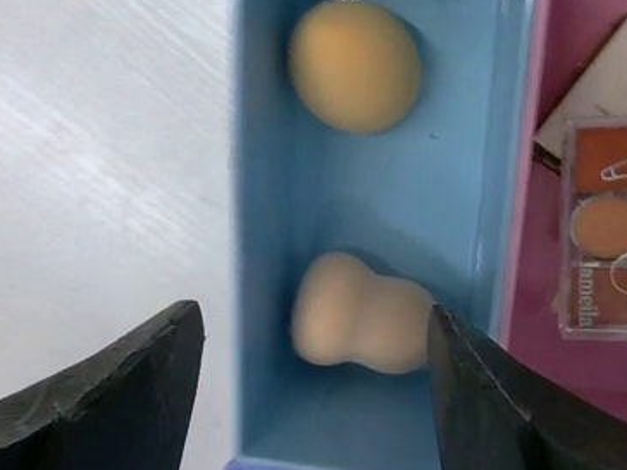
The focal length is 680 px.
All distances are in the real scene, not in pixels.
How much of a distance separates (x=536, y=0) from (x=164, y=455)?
0.126 meters

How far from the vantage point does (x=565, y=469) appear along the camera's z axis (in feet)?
0.200

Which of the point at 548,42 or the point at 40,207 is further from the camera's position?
the point at 40,207

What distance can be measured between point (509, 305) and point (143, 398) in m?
0.103

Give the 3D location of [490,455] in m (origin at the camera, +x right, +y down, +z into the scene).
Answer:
(0.024, 0.030, 0.090)

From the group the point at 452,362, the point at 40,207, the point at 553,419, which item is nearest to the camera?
the point at 553,419

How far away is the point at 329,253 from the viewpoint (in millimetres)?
241

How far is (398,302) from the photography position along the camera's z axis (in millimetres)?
223

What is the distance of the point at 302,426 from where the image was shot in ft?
0.725

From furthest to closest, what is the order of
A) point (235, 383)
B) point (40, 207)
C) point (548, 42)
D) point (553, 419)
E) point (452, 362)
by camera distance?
point (40, 207), point (548, 42), point (235, 383), point (452, 362), point (553, 419)

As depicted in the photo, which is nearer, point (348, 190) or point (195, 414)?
point (348, 190)

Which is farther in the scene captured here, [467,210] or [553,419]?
[467,210]

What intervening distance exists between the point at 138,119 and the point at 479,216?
131 millimetres

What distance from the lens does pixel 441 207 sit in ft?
0.787

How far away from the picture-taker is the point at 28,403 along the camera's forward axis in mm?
91

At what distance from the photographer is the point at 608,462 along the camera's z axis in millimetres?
62

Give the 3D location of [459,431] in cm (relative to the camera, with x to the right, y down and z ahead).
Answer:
(2.4, 3.3, 11.1)

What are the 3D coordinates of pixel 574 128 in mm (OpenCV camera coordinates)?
(73, -30, 185)

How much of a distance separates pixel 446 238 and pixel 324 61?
83 mm

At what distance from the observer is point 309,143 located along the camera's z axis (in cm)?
24.1

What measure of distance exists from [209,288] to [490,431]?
19.3 cm

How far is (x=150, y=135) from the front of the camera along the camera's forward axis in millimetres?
257
